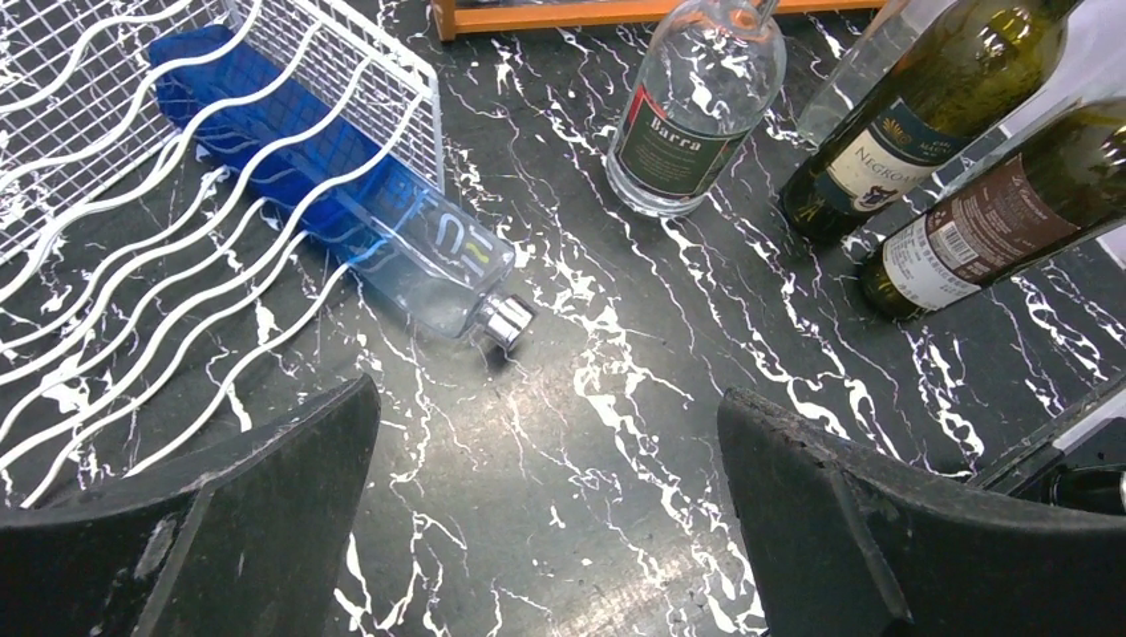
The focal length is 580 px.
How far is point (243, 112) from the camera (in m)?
0.364
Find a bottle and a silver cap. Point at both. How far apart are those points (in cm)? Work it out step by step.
Bottle: pixel (713, 67), depth: about 35.4 cm
Silver cap: pixel (506, 312), depth: about 37.7 cm
Gap across the image: about 20.0 cm
Depth gap = 37.7 - 35.4 = 2.3 cm
Straight-line distance = sqrt(gap across the image^2 + depth gap^2) = sqrt(20.0^2 + 2.3^2) = 20.1 cm
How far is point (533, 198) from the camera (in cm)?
47.3
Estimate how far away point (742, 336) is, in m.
0.459
